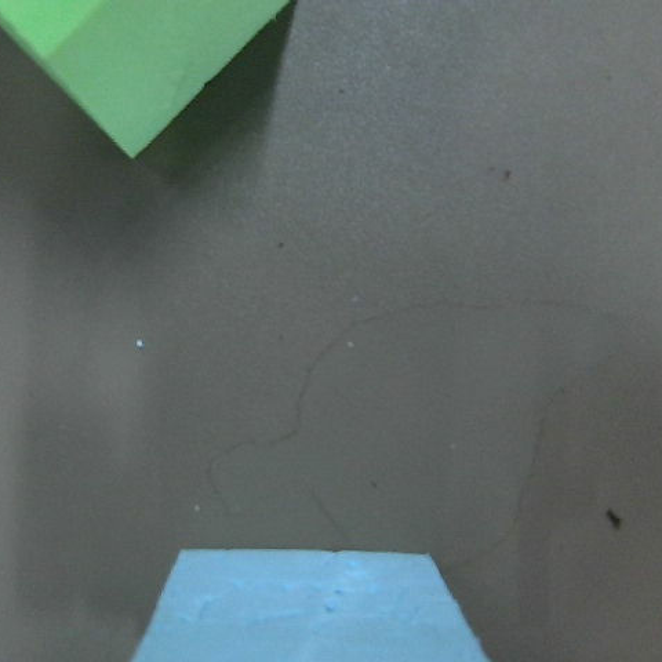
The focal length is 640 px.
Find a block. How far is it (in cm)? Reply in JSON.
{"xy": [239, 606], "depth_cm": 13.0}
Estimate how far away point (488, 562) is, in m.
0.162
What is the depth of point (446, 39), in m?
0.160
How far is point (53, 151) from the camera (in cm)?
15.8
